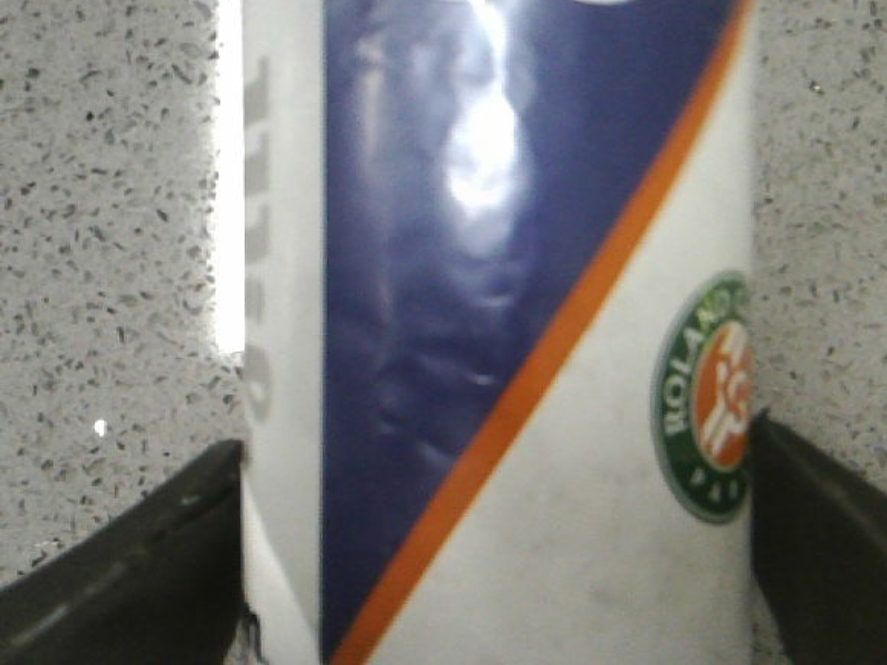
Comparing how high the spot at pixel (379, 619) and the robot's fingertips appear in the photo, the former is lower.
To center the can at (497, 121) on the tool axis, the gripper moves 0.0 inches to the left and 2.4 inches up.
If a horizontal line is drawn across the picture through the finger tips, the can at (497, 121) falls above it.
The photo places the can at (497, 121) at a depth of 2.9 inches.
